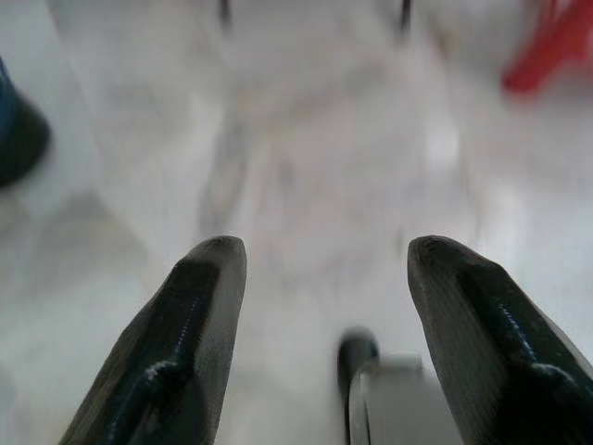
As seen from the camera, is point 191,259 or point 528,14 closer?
point 191,259

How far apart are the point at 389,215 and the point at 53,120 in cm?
83.2

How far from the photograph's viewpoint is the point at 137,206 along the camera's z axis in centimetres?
81.9

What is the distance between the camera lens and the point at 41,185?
872mm

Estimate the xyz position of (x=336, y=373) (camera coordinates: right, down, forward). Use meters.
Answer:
(0.062, 0.258, 0.629)

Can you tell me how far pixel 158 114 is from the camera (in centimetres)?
88.2

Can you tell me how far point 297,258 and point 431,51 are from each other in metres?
0.599

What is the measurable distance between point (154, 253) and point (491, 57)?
88.6 cm

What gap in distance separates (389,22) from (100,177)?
78.3 centimetres

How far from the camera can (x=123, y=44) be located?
0.964 metres

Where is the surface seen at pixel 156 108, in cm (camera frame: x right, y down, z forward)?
(-34.1, -26.5, 88.8)

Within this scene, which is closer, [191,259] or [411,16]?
[191,259]

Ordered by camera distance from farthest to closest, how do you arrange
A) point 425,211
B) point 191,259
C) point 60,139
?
point 60,139
point 425,211
point 191,259

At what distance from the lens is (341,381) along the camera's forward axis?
620 mm

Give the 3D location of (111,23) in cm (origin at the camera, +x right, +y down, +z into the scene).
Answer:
(-50.0, -52.1, 99.4)

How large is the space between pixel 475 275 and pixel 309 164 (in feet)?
2.431

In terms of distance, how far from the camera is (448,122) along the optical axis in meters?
0.837

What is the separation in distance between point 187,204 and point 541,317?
30.86 inches

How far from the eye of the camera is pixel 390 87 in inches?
34.23

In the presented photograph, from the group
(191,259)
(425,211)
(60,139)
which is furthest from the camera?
(60,139)

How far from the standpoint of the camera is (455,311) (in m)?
0.072

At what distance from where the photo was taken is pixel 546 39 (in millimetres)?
780
